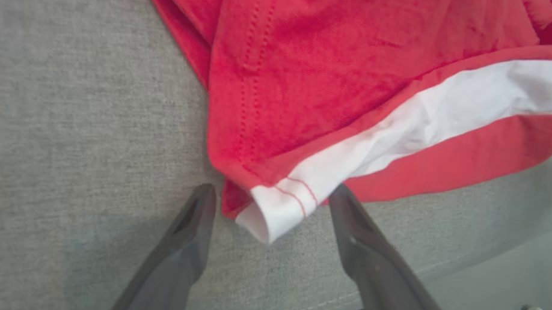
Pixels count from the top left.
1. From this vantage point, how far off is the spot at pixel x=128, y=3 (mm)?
~100 mm
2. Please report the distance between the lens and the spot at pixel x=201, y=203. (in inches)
~3.6 in
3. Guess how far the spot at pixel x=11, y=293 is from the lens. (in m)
~0.080 m
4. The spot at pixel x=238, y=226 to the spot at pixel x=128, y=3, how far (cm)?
~8.8 cm
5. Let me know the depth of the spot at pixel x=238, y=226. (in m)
~0.113 m
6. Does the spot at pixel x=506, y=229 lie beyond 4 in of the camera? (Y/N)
Y
